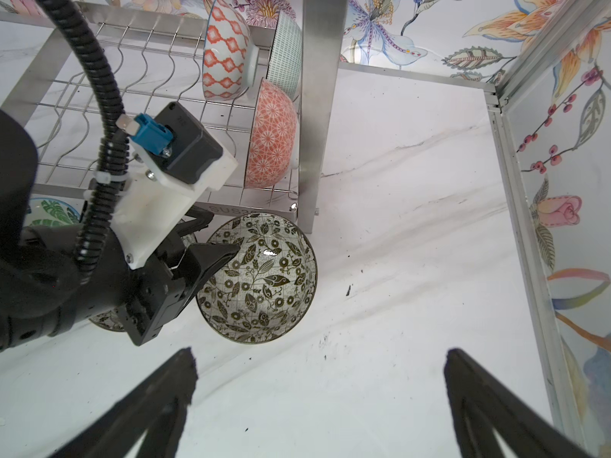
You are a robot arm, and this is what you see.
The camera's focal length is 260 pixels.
sideways and up-down end effector shift to the pale green-lined bowl at 288,48 (inches)	left 1.2, up 4.6
distance camera to the coral flower-patterned bowl at 270,134 (inches)	9.9
fingertips to the pale green-lined bowl at 288,48 along approach axis (inches)	11.6
left/right shift for the coral flower-patterned bowl at 270,134 (inches)	left 1.7
